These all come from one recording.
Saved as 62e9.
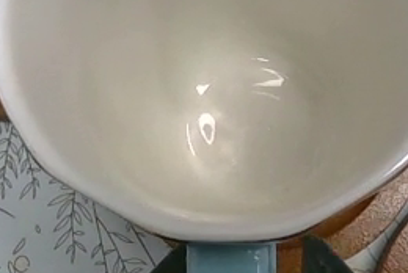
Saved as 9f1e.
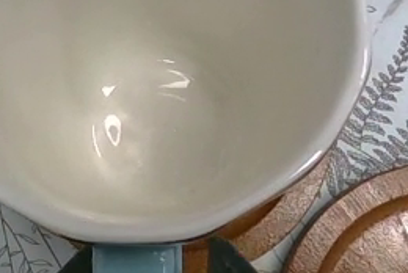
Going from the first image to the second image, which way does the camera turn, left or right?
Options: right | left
right
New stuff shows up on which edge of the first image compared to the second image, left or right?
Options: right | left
left
